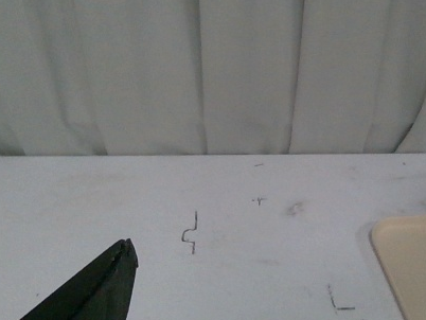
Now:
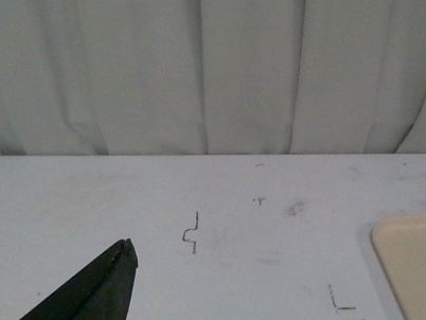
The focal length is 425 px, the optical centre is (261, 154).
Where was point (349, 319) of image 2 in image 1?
[348, 319]
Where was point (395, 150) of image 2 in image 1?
[395, 150]
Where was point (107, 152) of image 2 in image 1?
[106, 152]
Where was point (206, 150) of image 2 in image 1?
[205, 151]
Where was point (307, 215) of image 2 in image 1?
[307, 215]
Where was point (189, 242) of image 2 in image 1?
[188, 242]
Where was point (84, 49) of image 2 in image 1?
[82, 49]
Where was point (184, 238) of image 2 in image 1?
[184, 239]
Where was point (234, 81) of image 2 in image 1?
[233, 81]
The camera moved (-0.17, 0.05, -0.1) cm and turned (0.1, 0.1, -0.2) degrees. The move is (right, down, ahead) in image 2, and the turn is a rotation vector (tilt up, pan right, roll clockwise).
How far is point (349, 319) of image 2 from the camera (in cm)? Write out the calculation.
In image 1: (348, 319)
Lens distortion: small
Without the rotation = (348, 319) rotated by (-0.1, -0.1, 0.2) degrees = (347, 320)
Parallax in x = 347 - 349 = -2 px, too small to triangulate
Estimated depth ≈ 38.2 cm
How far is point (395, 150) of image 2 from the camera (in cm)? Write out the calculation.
In image 1: (395, 150)
Lens distortion: small
Without the rotation = (395, 150) rotated by (-0.1, -0.1, 0.2) degrees = (394, 151)
Parallax in x = 394 - 395 = -1 px, too small to triangulate
Estimated depth ≈ 63.5 cm
